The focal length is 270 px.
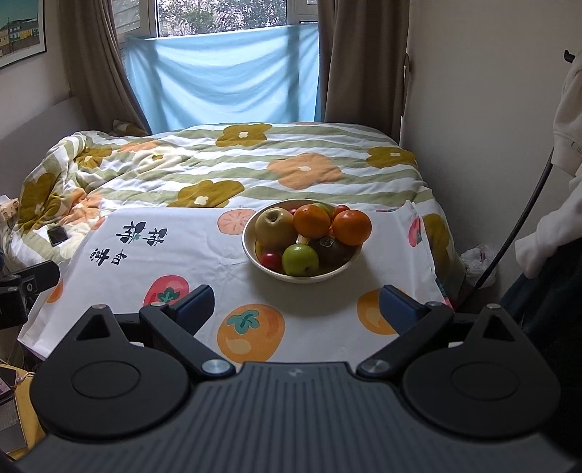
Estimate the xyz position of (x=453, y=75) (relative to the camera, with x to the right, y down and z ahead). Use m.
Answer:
(0.666, -0.619, 0.870)

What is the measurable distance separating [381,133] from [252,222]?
1.21m

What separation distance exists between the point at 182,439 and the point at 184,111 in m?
1.90

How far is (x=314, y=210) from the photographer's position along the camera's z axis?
0.42m

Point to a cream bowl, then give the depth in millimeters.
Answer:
(254, 257), 416 millimeters

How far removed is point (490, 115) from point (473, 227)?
42.7 cm

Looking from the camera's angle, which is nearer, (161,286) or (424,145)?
(161,286)

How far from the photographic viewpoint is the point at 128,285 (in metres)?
0.39

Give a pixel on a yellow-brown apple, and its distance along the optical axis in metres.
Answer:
(274, 226), 0.422 metres

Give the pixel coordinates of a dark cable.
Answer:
[520,225]

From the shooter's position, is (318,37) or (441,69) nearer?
(441,69)

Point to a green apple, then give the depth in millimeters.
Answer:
(301, 258), 382 millimeters

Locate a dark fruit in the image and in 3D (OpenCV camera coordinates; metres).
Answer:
(333, 250), at (0.058, 0.041, 0.406)

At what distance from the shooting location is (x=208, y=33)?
1311 mm

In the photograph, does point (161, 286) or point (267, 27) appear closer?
point (161, 286)

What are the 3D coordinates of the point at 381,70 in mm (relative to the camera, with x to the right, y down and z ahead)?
(498, -880, 1328)

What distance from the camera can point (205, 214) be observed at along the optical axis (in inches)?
21.46

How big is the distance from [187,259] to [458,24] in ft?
4.08

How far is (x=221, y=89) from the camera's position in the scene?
1.54 metres

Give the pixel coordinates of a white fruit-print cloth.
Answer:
(225,255)

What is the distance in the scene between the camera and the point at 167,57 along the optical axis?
1366 mm

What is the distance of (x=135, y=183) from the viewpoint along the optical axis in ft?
3.36

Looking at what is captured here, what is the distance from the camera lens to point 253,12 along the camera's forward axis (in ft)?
4.12
